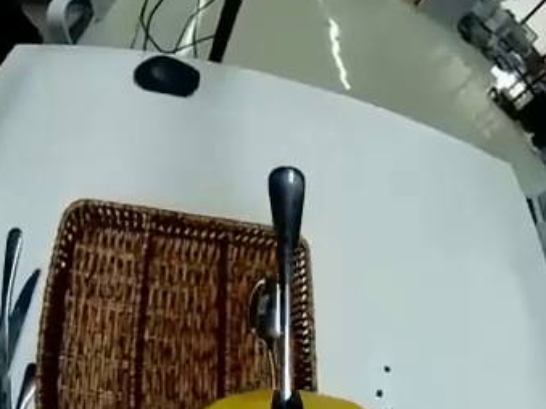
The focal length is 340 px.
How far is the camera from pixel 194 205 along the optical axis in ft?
1.305

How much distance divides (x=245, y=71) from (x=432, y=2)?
488.7 centimetres

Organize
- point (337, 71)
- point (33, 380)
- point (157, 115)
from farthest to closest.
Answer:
1. point (337, 71)
2. point (157, 115)
3. point (33, 380)

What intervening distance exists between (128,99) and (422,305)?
1.686 feet

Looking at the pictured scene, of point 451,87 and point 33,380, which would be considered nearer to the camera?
point 33,380

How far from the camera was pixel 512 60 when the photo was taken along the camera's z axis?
4.229m

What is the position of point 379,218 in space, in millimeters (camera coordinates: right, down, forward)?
(158, 18, 492)

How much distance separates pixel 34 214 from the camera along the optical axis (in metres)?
0.320

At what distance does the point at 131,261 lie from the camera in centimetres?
33.2

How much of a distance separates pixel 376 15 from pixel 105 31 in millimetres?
2845

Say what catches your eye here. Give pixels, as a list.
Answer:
- spoon [282,292]

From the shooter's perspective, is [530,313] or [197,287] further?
[530,313]

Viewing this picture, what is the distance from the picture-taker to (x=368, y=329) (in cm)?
39.1

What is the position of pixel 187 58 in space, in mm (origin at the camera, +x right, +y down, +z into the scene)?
(-141, -247, 524)

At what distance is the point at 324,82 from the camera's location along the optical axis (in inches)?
84.19

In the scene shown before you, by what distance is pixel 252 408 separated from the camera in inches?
3.57

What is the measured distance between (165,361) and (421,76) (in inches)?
126.30

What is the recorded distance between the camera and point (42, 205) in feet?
1.079
